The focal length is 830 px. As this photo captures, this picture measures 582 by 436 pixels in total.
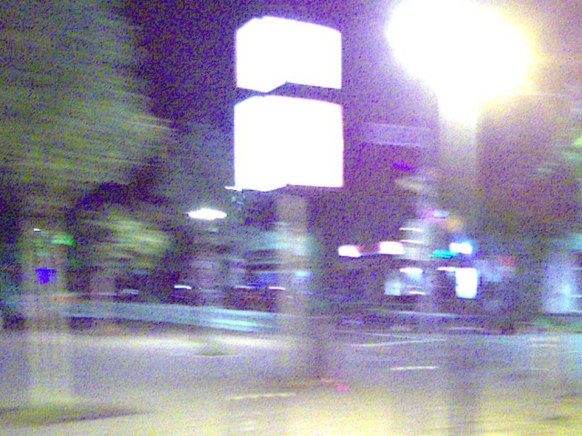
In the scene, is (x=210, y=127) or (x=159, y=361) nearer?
(x=159, y=361)

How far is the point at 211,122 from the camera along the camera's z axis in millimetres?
18571

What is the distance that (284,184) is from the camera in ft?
39.4

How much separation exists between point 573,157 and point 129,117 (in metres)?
22.3

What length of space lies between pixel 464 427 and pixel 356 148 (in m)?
38.4

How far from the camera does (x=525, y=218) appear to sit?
3004 cm

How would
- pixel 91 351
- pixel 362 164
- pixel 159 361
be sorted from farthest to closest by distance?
pixel 362 164, pixel 91 351, pixel 159 361

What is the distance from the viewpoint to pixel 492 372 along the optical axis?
1381 cm

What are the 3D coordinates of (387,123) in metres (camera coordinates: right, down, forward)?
(2.09, -1.94, 17.97)

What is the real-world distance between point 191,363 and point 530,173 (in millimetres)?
18288

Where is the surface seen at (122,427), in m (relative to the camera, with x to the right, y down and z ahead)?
(-1.63, 1.97, 8.12)

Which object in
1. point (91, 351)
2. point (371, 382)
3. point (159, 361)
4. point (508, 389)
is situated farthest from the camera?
point (91, 351)

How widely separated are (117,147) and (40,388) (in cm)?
381

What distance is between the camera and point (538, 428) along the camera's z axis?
7976 millimetres

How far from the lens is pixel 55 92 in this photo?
9096 mm

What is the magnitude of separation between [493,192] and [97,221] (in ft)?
49.2

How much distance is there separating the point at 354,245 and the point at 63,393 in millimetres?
43548

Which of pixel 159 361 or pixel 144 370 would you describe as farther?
pixel 159 361

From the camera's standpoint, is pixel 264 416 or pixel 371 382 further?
pixel 371 382

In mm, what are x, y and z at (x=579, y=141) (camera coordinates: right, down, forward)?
(10235, -2636, 29005)

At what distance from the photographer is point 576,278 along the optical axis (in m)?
38.8

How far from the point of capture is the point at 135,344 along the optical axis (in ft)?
67.1

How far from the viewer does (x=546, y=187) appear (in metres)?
30.2
